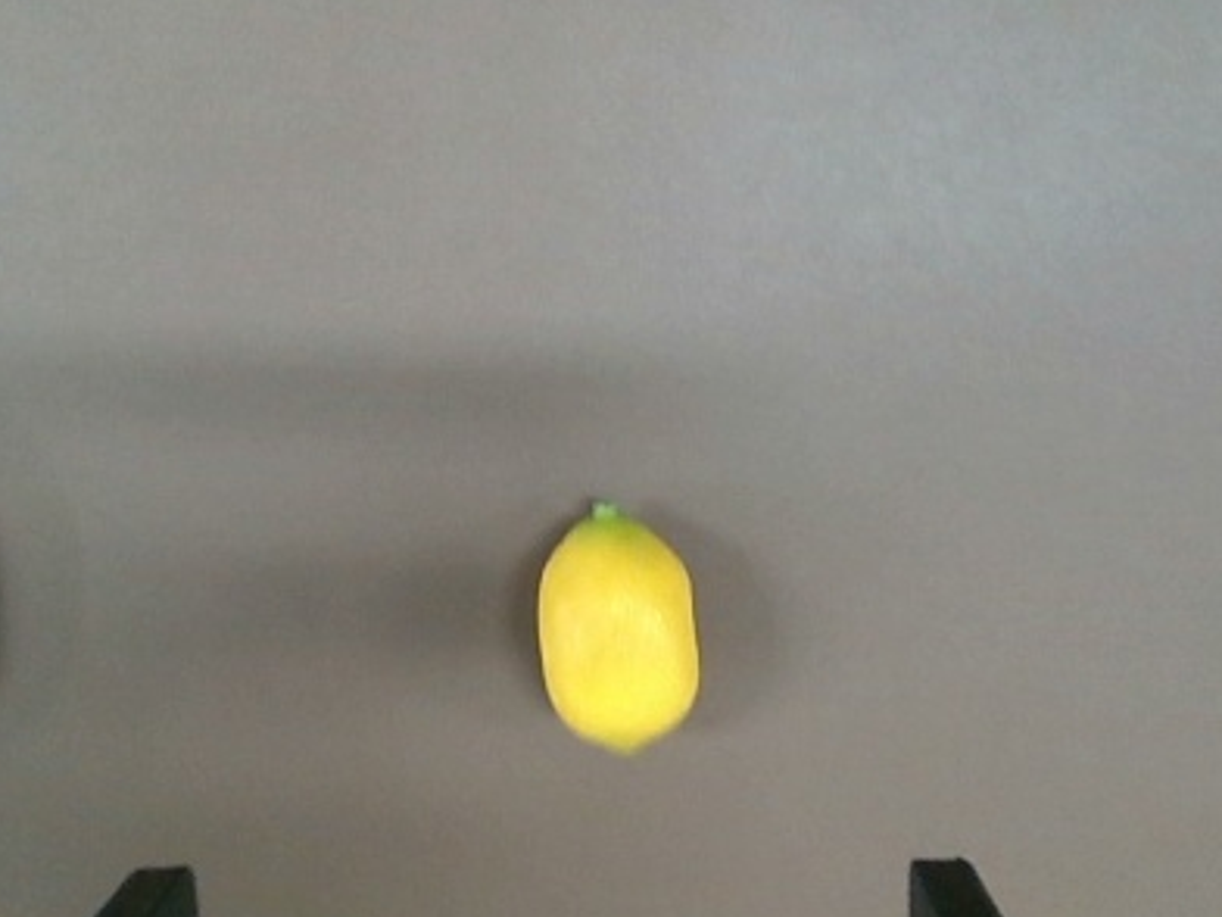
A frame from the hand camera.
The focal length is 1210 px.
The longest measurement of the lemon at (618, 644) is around 89 millimeters.
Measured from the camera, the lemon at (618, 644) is 427 millimeters away.
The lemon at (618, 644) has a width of 55 millimeters.
